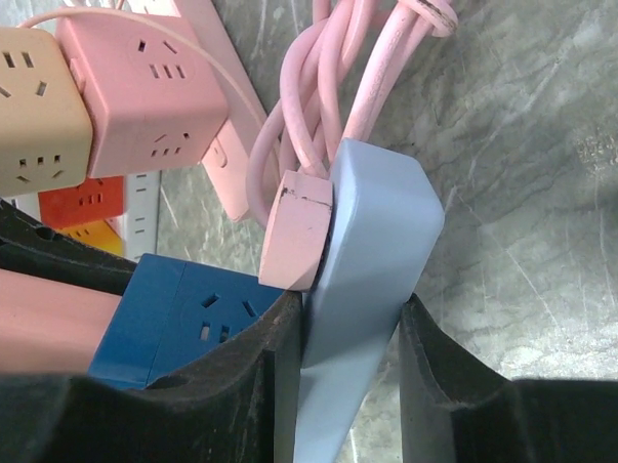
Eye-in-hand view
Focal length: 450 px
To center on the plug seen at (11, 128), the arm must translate left.
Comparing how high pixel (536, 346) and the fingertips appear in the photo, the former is lower.
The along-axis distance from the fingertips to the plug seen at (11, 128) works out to 6.3 cm.
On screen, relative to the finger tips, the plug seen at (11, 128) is higher.
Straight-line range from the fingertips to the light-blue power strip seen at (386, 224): 4.1 cm.
